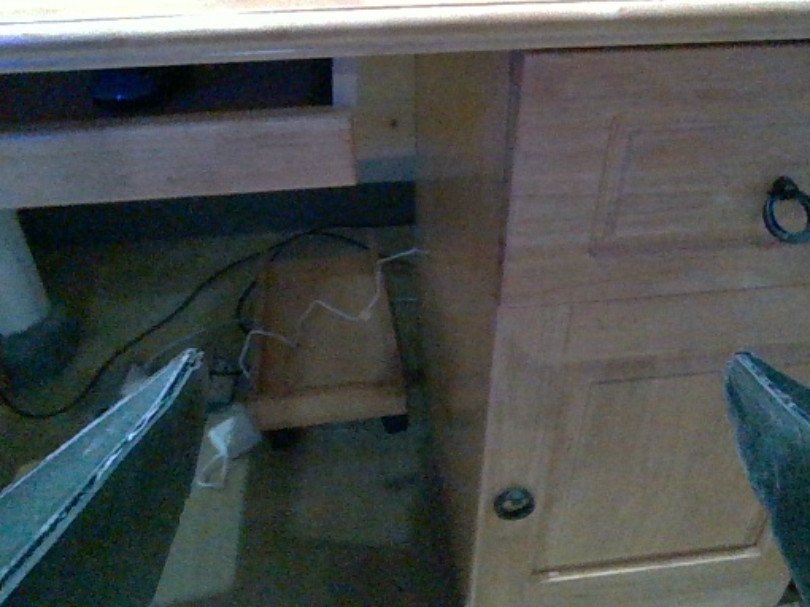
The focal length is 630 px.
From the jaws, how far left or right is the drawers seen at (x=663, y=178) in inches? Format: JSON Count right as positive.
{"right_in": 6.5}
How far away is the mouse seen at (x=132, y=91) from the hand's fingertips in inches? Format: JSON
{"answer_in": 13.5}
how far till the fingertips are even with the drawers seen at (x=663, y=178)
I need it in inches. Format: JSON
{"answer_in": 12.5}
